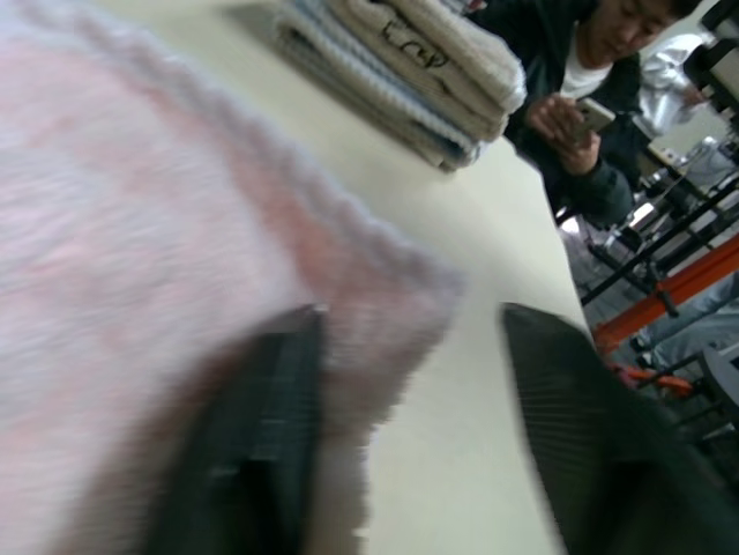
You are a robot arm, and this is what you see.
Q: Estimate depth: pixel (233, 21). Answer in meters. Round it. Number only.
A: 0.32
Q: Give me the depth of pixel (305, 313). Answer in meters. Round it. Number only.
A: 0.10
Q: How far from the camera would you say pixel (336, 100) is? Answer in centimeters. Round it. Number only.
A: 33
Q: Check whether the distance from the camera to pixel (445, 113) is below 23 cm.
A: No
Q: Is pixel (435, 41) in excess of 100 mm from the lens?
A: Yes
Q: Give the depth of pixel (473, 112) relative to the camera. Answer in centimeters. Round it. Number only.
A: 32
